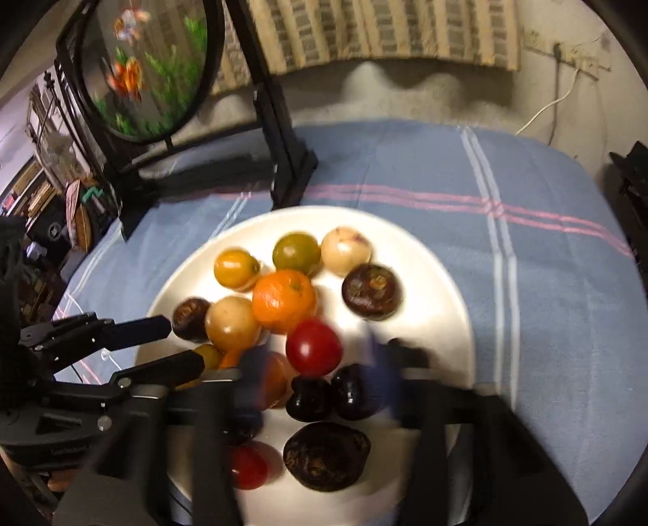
In a horizontally flipped copy of this photo, which side of the dark brown fruit at (369, 289) would the tan round fruit at (233, 327) be on: left or right?
[A] left
[B] right

B

If the tan round fruit at (233, 327) and the dark brown fruit at (369, 289) were accidentally swapped, on which side of the tan round fruit at (233, 327) would the dark brown fruit at (369, 289) then be, right or left?
[A] left
[B] right

A

